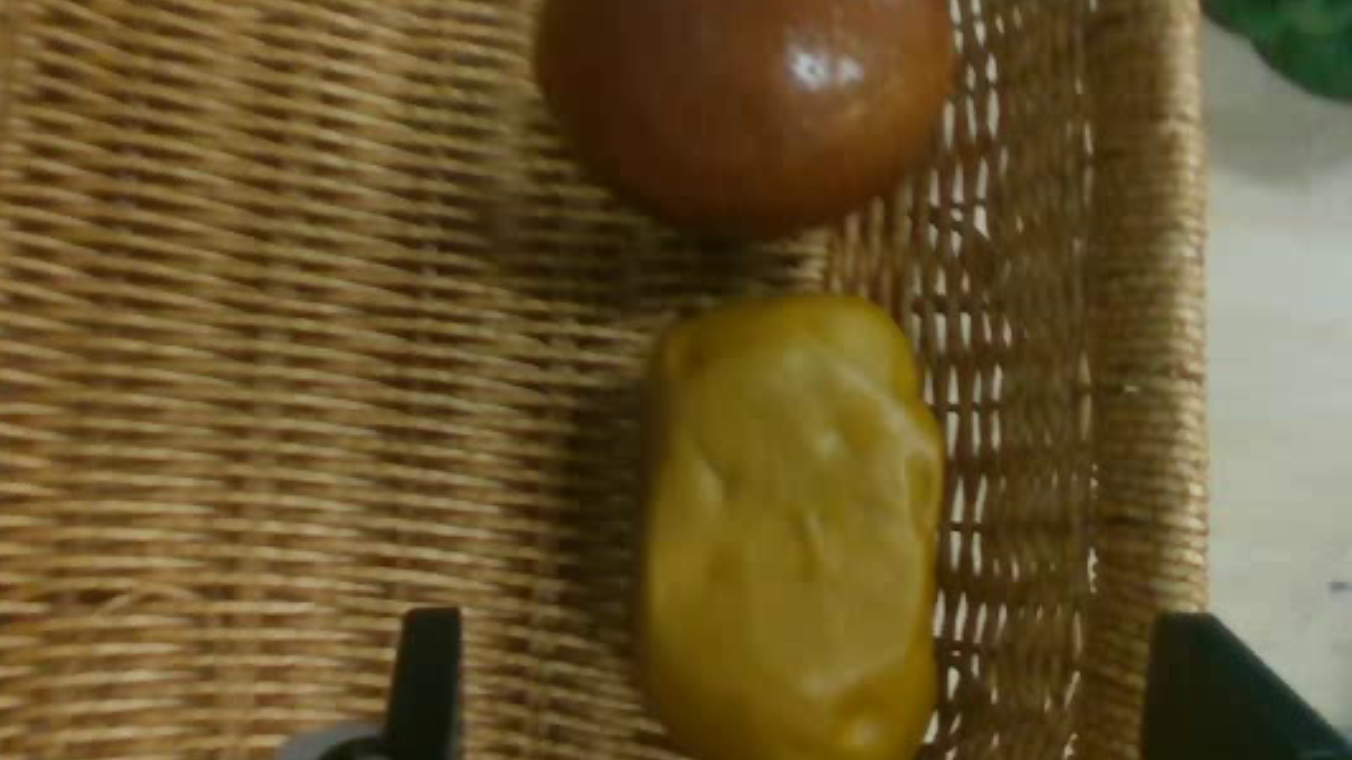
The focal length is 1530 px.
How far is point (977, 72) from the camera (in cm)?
31.3
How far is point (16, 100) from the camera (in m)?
0.32
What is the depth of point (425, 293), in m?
0.32
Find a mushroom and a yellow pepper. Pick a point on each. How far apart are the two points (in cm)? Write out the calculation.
Mushroom: pixel (748, 47), depth ≈ 26.8 cm
Yellow pepper: pixel (791, 545), depth ≈ 26.2 cm
Offset across the image ≈ 8.7 cm
Depth offset = 26.8 − 26.2 = 0.6 cm
Total distance = √(offset across the image² + depth offset²) = √(8.7² + 0.6²) = 8.7 cm
